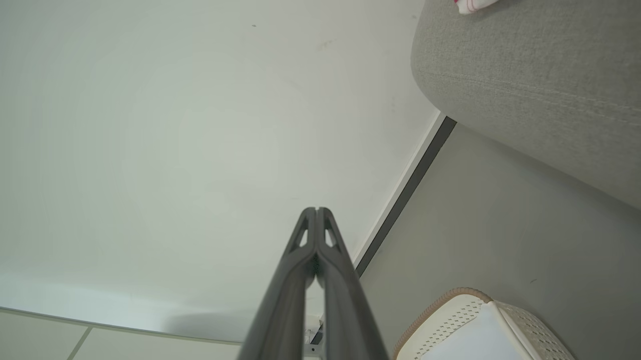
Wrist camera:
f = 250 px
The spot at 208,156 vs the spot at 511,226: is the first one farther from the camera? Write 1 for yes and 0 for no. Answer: 1
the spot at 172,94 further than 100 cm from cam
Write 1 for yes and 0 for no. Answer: 0
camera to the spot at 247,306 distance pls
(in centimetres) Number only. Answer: 104
